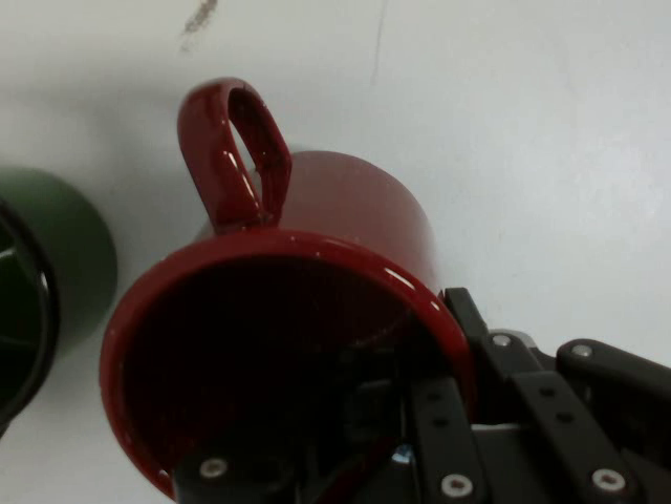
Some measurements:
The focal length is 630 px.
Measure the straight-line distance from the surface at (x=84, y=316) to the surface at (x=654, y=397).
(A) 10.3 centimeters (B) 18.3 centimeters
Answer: (B)
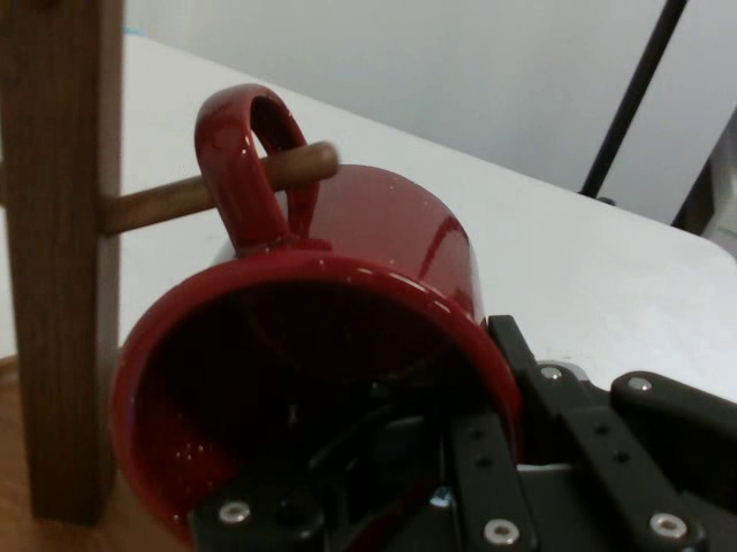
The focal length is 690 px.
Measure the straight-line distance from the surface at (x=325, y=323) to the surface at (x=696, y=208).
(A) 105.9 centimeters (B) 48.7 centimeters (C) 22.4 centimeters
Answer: (A)
